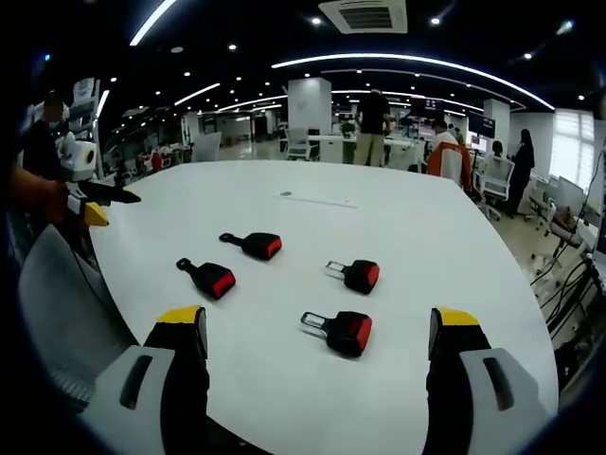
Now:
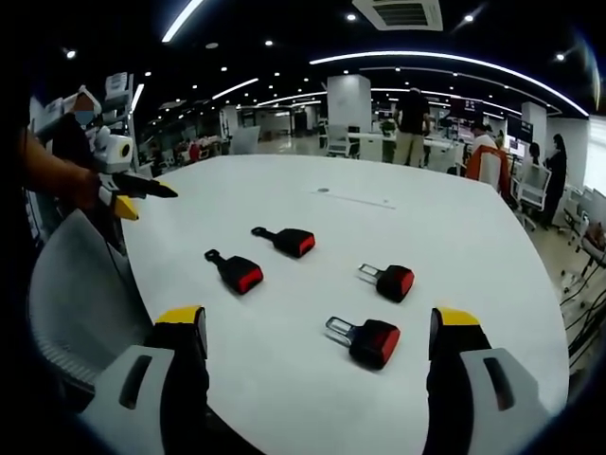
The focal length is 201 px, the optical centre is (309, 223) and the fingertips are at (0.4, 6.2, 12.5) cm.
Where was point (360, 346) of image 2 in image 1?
[337, 337]
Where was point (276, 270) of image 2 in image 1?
[246, 274]
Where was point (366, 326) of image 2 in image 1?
[339, 318]
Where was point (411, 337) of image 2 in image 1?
[383, 325]
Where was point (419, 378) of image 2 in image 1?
[397, 362]
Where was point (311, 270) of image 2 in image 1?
[281, 271]
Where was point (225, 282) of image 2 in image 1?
[199, 288]
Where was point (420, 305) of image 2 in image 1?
[388, 295]
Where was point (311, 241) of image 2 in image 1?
[278, 243]
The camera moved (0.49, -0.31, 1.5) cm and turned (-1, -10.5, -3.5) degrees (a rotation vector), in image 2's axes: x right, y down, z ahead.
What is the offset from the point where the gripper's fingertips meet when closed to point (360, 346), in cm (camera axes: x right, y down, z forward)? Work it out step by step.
Match in image 1: (337, 337)
Lens distortion: too large to triangulate
Depth by eye ≈ 18.0 cm
Right of the camera ≈ 5.4 cm
Down from the camera ≈ 13.1 cm
From the fingertips = (right, down, depth) − fingertips = (5.4, 13.1, 18.0) − (0.4, 6.2, 12.5) = (5.0, 6.9, 5.5) cm
If I closed now, would that point be between the fingertips? no
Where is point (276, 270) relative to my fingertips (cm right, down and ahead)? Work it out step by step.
Match in image 1: (246, 274)
Lens distortion: small
With the camera's turn undone = (246, 274) rotated by (1, 10.5, 3.5) degrees = (282, 266)
Disparity in x = 282 − 276 = 6 px, too small to triangulate
Depth by eye ≈ 33.7 cm
Right of the camera ≈ -5.8 cm
Down from the camera ≈ 8.1 cm
From the fingertips = (right, down, depth) − fingertips = (-5.8, 8.1, 33.7) − (0.4, 6.2, 12.5) = (-6.2, 1.9, 21.2) cm
If I closed now, would that point be between the fingertips? no
